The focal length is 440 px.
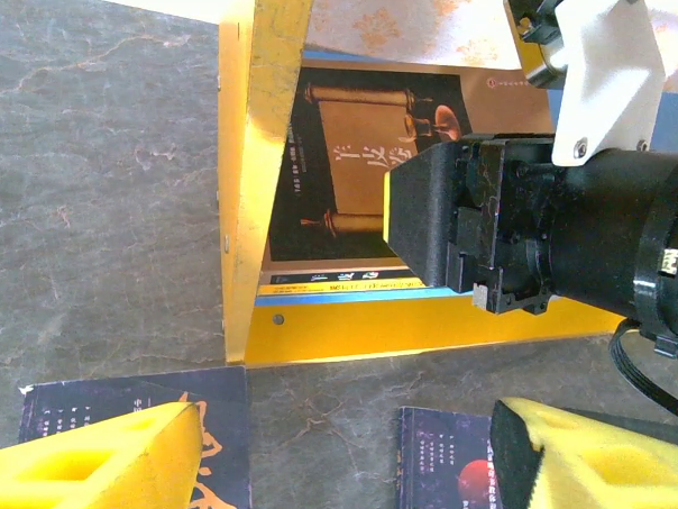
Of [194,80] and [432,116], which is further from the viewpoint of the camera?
[194,80]

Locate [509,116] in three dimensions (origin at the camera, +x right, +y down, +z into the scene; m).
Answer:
(0.115, -0.094, 0.299)

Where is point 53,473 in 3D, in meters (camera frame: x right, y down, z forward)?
(-0.047, 0.036, 0.071)

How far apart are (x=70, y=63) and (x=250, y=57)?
0.462 meters

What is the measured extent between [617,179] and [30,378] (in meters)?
0.370

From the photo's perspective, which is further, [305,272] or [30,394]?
[30,394]

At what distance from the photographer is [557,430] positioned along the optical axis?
0.243ft

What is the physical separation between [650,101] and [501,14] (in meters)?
0.470

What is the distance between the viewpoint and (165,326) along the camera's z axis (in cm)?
35.1

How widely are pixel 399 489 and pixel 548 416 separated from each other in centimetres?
28.9

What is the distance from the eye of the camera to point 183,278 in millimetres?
374

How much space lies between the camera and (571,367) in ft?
1.395

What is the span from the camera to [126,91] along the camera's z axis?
456 millimetres

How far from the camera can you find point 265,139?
12.9 cm

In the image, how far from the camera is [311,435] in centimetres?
33.8

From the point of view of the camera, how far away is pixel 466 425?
0.353 meters

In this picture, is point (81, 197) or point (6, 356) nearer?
point (6, 356)

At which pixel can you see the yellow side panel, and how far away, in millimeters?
(259, 157), 135 millimeters
